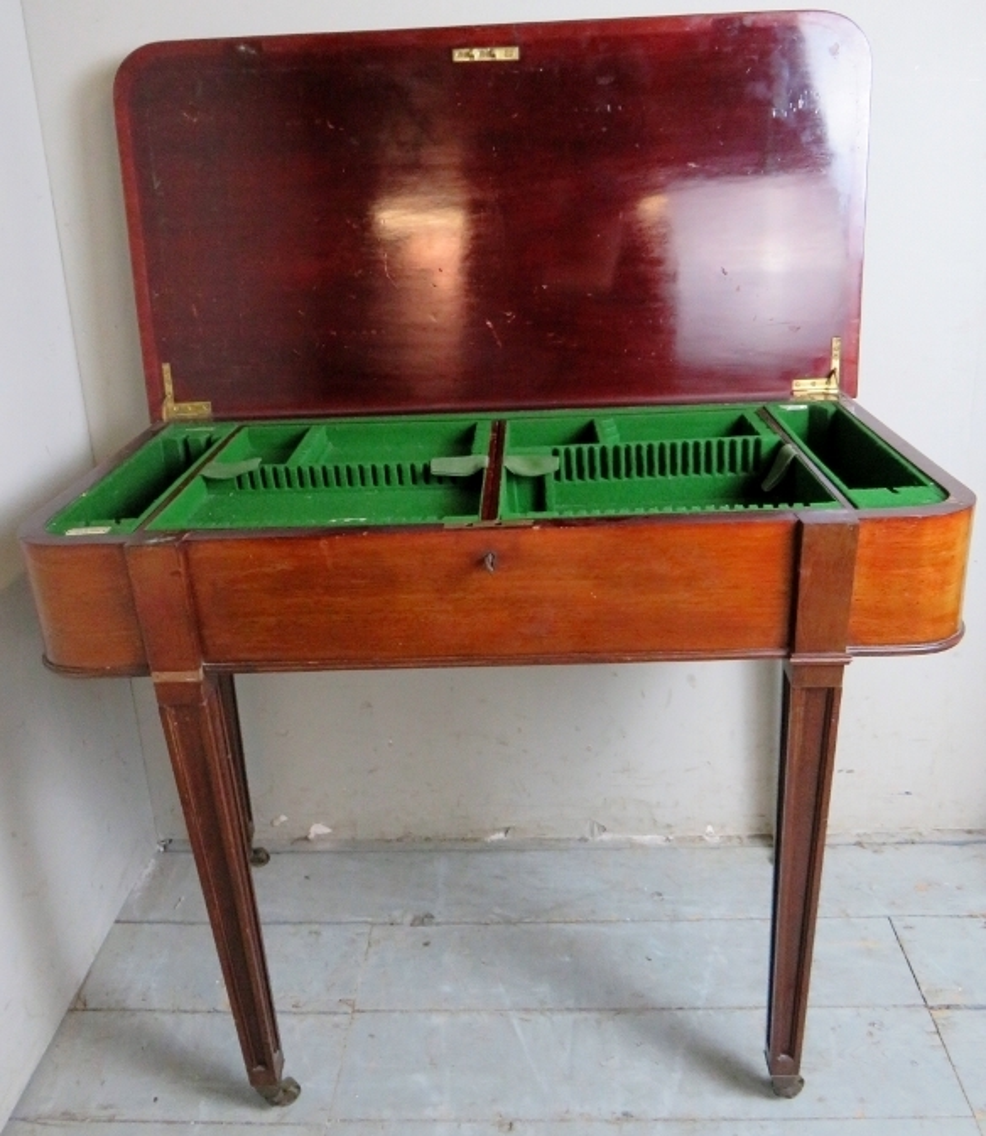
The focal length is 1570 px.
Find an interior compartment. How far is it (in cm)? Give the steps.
Location: (338, 475)
Endpoints: (149, 525), (483, 461)
Span in the image = √((483 - 149)² + (525 - 461)²) = 340 px
Real span ≈ 41.3 cm
Distance from the camera = focal length · real span / span in the image = 1570 · 41.3 / 340 = 190.7 cm
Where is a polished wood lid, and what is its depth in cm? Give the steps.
Location: (497, 215)
Endpoints: (132, 230), (861, 194)
Span in the image = √((861 - 132)² + (230 - 194)²) = 730 px
Real span ≈ 93.9 cm
Distance from the camera = focal length · real span / span in the image = 1570 · 93.9 / 730 = 201.9 cm
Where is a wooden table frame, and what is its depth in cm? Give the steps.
Location: (502, 618)
Endpoints: (56, 665), (954, 632)
Span in the image = √((954 - 56)² + (665 - 632)²) = 899 px
Real span ≈ 95.7 cm
Distance from the camera = focal length · real span / span in the image = 1570 · 95.7 / 899 = 167.1 cm
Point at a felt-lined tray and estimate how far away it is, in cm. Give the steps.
Location: (520, 471)
Endpoints: (48, 525), (912, 465)
Span in the image = √((912 - 48)² + (525 - 465)²) = 866 px
Real span ≈ 104.9 cm
Distance from the camera = focal length · real span / span in the image = 1570 · 104.9 / 866 = 190.2 cm
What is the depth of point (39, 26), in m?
2.034
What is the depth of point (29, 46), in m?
2.041
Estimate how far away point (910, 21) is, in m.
1.986
